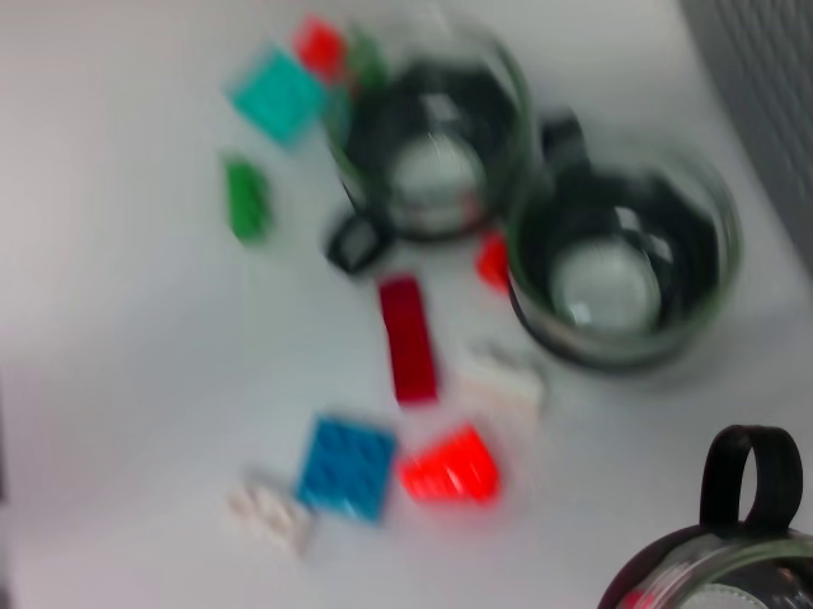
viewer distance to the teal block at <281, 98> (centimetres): 32.6
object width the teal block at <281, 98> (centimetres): 3.3
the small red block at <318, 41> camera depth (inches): 13.3
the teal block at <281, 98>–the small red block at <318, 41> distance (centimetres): 3.4
